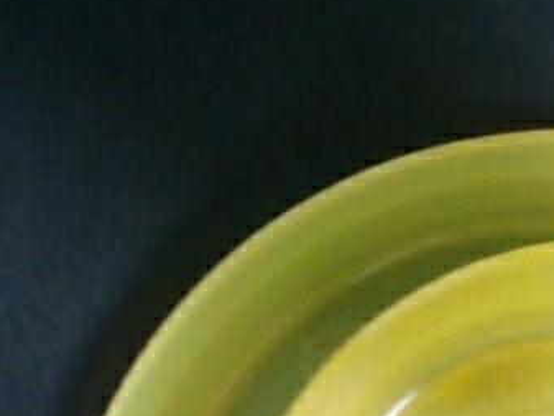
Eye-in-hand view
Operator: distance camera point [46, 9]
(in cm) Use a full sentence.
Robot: From where the picture was taken, point [46, 9] is about 20.6 cm away.
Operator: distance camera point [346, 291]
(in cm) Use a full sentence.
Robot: The estimated depth of point [346, 291] from the camera is 19.6 cm.
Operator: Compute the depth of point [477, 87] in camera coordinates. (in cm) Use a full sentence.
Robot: The z-distance from the camera to point [477, 87] is 20.0 cm.
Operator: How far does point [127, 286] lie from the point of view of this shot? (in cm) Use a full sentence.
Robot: The z-distance from the camera to point [127, 286] is 20.2 cm.
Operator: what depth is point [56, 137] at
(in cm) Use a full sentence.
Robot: The z-distance from the camera to point [56, 137] is 20.5 cm.
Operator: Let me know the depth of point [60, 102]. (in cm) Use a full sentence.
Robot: The camera sees point [60, 102] at a depth of 20.5 cm.
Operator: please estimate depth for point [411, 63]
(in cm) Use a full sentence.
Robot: In camera coordinates, point [411, 63] has a depth of 20.1 cm.
